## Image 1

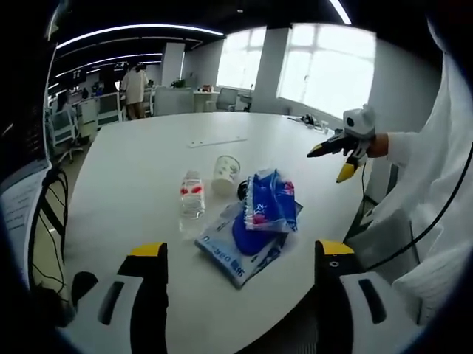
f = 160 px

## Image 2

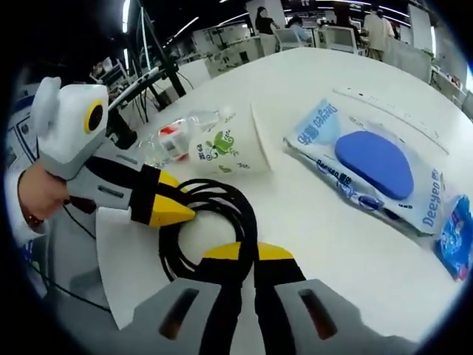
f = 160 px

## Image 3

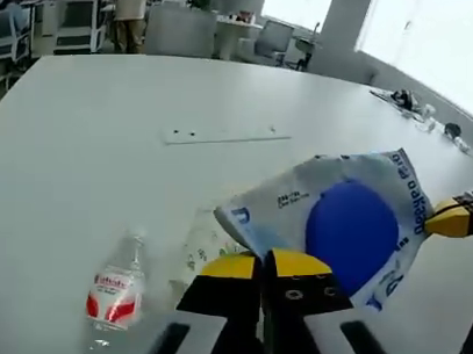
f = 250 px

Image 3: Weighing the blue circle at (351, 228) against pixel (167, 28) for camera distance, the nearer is the blue circle at (351, 228).
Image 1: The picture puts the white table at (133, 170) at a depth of 39.0 cm.
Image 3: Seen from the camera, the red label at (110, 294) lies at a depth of 16.9 cm.
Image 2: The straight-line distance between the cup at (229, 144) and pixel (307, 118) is 10.5 cm.
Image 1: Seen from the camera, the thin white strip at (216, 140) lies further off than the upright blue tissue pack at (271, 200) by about 37.2 cm.
